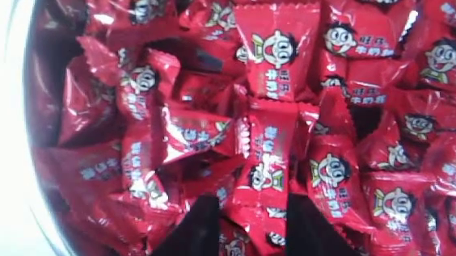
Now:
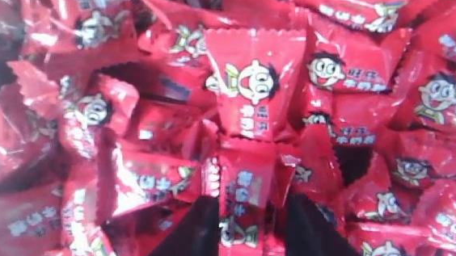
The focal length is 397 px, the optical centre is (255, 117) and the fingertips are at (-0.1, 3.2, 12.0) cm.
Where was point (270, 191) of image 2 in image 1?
[293, 143]
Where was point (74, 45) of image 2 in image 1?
[129, 22]
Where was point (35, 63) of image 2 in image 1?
[98, 38]
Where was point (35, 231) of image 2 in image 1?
[101, 176]
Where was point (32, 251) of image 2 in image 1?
[99, 194]
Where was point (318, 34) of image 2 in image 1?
[331, 7]
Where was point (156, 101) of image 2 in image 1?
[194, 71]
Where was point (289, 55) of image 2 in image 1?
[306, 25]
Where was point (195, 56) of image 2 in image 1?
[226, 30]
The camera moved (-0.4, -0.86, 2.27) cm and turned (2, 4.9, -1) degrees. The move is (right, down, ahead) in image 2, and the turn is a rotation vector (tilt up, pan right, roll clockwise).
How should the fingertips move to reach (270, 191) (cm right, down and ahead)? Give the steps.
Same point in image 1: (293, 143)
Lens distortion: small
Corrected for the turn = (293, 143) rotated by (-2, -4.9, 1) degrees = (258, 157)
Parallax in y = 157 - 191 = -34 px
Pixels from centre = 157 - 117 = 40 px
Depth = (focal length * move down - pixels from centre * move ahead) / parallax = (397 * (-0.86) - 40 * 2.27) / (-34) = (-341.42 - 90.8) / (-34) = -432.22 / (-34) = 12.7 cm
Right of the camera = (x - centre x) * depth / focal length = (270 - 255) * 12.7 / 397 = 0.5 cm
Down from the camera = (y - centre y) * depth / focal length = (191 - 117) * 12.7 / 397 = 2.4 cm
Offset = (right, down, depth) - fingertips = (0.5, 2.4, 12.7) - (-0.1, 3.2, 12.0) = (0.6, -0.8, 0.7) cm
Between the fingers? maybe
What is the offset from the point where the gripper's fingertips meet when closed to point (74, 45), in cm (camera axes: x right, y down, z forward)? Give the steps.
Same point in image 1: (129, 22)
Lens distortion: small
Corrected for the turn = (129, 22) rotated by (-2, -4.9, 1) degrees = (93, 31)
Parallax in x = 93 - 74 = 19 px
Pixels from centre = 93 - 255 = -162 px
Depth = (focal length * move right - pixels from centre * move ahead) / parallax = (397 * (-0.4) - (-162) * 2.27) / 19 = (-158.8 - (-367.74)) / 19 = 208.94 / 19 = 11.0 cm
Right of the camera = (x - centre x) * depth / focal length = (74 - 255) * 11.0 / 397 = -5.0 cm
Down from the camera = (y - centre y) * depth / focal length = (45 - 117) * 11.0 / 397 = -2.0 cm
Offset = (right, down, depth) - fingertips = (-5.0, -2.0, 11.0) - (-0.1, 3.2, 12.0) = (-4.9, -5.2, -1.0) cm
Between the fingers? no
